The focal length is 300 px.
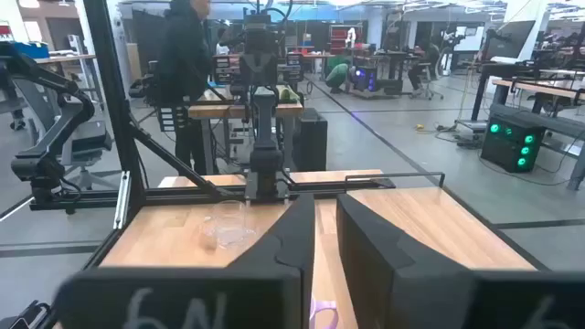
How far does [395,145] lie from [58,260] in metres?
3.377

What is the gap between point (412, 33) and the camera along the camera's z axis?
4.989 meters

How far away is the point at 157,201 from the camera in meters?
0.838

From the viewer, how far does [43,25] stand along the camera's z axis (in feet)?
12.438

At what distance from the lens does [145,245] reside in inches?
26.27

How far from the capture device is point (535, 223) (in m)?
2.156

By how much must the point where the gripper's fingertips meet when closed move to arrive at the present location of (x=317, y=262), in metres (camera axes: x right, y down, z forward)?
(0.042, 0.182, 0.503)

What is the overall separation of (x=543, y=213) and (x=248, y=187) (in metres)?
2.575

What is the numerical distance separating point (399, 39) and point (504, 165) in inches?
116.42

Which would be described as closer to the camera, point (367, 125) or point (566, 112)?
point (566, 112)

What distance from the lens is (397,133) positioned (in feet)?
13.159

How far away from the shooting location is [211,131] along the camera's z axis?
206.9 centimetres

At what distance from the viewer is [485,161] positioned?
3.241 meters

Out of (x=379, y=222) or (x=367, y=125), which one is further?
(x=367, y=125)

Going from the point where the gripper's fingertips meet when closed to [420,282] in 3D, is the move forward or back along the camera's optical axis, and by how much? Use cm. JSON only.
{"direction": "back", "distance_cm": 5.6}

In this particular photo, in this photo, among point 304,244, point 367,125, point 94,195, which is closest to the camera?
point 304,244

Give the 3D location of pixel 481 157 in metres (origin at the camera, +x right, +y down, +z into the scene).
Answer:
(2.162, -0.089, 3.366)

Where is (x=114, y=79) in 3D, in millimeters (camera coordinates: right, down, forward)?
(-412, -198, 682)

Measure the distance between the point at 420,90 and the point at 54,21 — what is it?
226.44 inches

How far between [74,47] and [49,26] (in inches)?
14.03

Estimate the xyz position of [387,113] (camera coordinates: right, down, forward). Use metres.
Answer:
(1.540, -0.840, 4.813)

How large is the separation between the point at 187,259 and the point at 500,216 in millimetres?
2465

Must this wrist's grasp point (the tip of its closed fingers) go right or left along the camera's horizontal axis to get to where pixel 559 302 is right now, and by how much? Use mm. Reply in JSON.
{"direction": "right", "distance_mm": 22}

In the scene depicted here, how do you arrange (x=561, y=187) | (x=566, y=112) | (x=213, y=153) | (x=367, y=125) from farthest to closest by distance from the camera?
(x=367, y=125), (x=566, y=112), (x=561, y=187), (x=213, y=153)

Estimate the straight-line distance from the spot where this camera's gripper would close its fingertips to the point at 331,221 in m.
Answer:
0.659

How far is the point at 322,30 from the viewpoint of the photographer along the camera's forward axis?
4880mm

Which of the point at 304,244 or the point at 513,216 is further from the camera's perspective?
the point at 513,216
